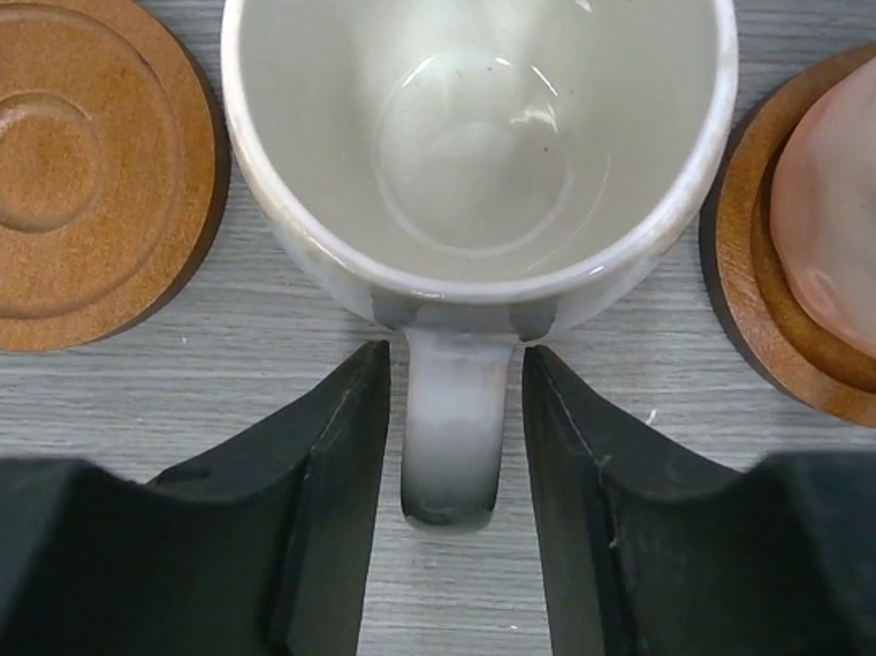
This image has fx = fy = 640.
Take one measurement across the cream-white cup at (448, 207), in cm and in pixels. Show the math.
Real span ~ 6.6 cm
Opposite edges: (262, 207), (697, 207)
Span in pixels = 697 - 262 = 435 px
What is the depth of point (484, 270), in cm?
15.0
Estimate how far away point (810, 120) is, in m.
0.159
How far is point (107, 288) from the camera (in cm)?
18.0
